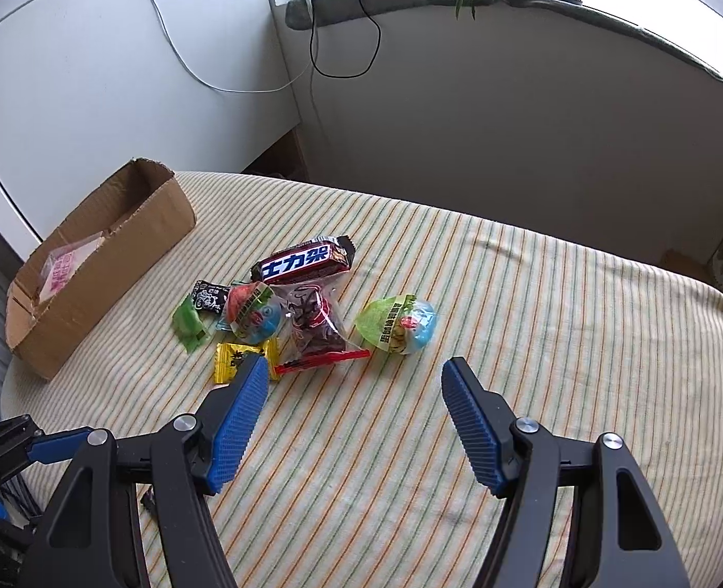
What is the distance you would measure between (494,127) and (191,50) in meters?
0.566

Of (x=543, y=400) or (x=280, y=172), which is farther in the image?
(x=280, y=172)

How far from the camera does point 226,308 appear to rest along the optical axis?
8.50 inches

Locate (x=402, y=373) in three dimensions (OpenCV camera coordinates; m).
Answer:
(0.025, 0.047, 0.186)

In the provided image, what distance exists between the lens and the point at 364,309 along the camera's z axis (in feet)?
0.673

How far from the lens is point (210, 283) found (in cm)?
24.7

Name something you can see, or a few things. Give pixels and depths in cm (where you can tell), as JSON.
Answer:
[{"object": "open cardboard box", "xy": [108, 273], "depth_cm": 22.7}, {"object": "egg-shaped green-blue pack", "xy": [397, 325], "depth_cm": 18.3}, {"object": "yellow candy", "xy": [234, 360]}, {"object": "clear red-edged pack", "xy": [314, 334]}, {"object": "green packet", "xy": [188, 322], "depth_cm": 21.9}]

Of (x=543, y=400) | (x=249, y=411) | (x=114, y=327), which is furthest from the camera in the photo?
(x=114, y=327)

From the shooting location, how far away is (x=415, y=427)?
0.165 meters

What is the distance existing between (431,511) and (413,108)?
62.7cm

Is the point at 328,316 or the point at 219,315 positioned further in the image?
the point at 219,315

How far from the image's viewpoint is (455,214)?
25.5 cm

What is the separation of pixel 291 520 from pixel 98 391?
0.194 m

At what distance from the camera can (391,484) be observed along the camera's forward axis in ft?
0.486

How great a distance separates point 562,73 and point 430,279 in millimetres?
472

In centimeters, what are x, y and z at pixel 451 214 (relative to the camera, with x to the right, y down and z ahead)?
(7.6, -6.6, 25.6)

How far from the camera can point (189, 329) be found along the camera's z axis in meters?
0.216

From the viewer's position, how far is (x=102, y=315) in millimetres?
241
